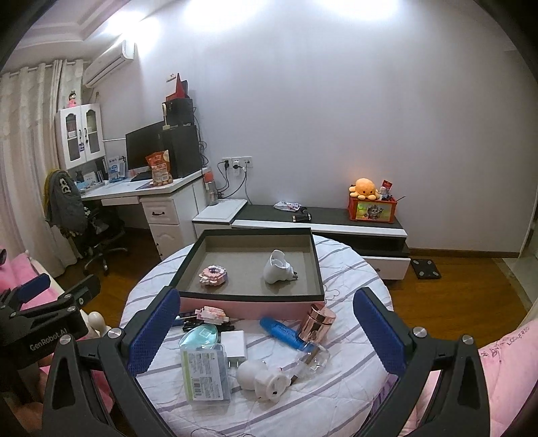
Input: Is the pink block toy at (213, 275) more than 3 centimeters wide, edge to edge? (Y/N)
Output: Y.
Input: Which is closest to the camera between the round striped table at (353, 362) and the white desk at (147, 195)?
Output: The round striped table.
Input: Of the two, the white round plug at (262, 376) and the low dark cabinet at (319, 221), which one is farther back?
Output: The low dark cabinet.
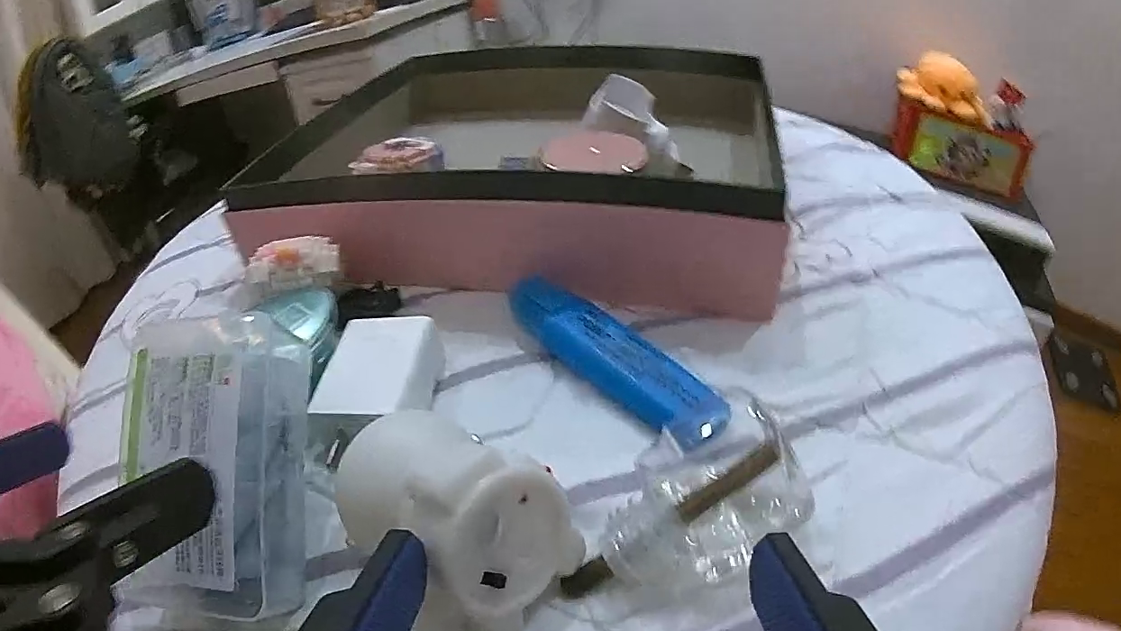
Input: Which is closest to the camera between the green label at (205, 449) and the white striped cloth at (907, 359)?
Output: The green label.
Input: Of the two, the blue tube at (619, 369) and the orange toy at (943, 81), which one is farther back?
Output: The orange toy.
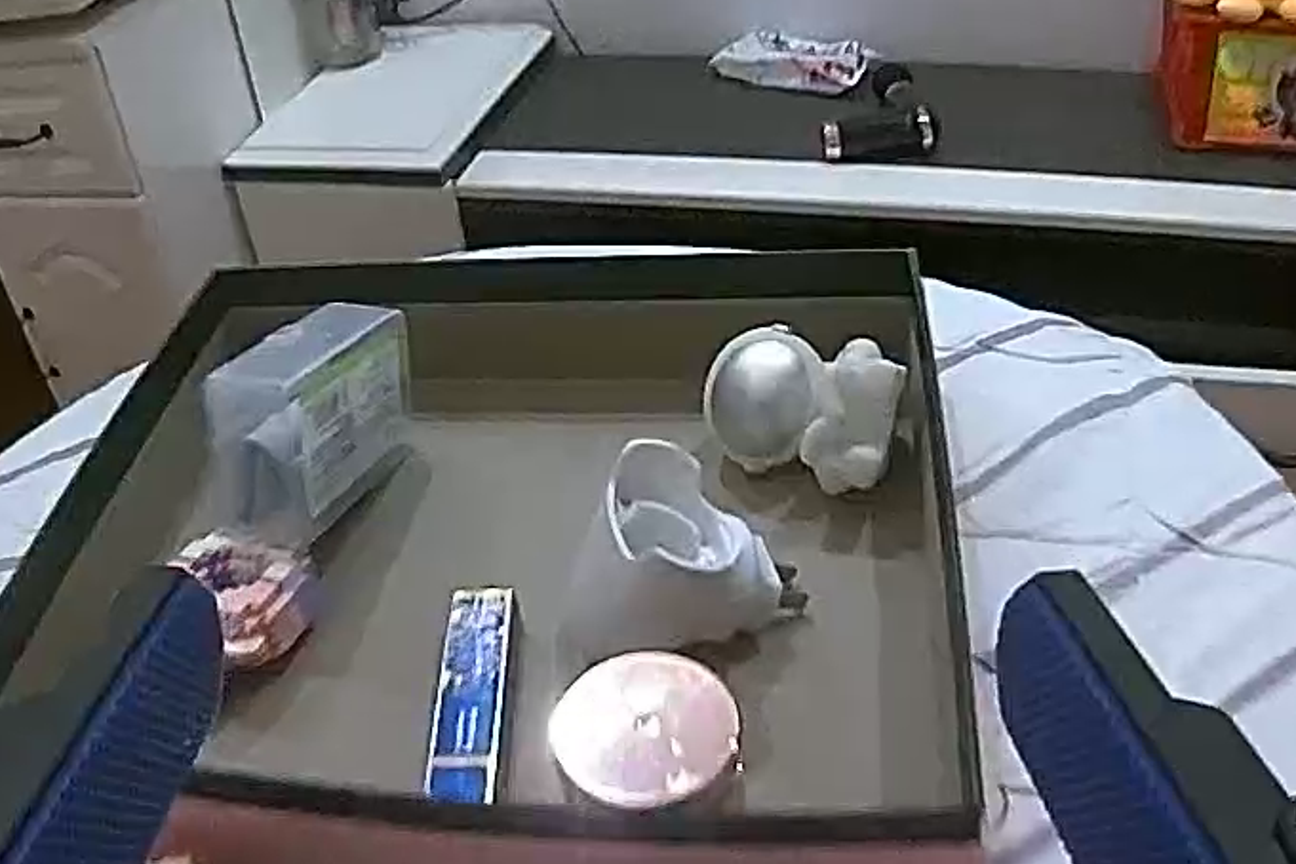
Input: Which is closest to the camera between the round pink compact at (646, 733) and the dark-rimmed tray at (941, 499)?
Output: The round pink compact.
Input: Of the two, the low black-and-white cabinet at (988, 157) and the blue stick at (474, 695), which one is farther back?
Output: The low black-and-white cabinet.
